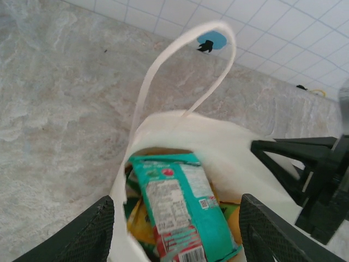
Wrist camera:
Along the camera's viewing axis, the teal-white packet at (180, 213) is 256 millimetres out.
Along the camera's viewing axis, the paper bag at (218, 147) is 284 millimetres out.
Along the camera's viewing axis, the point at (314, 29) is 528 millimetres out.
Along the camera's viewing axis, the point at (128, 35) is 524 millimetres out.
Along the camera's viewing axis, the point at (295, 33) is 545 millimetres out.
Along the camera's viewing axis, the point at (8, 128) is 366 millimetres out.
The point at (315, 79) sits 701 millimetres from the camera.
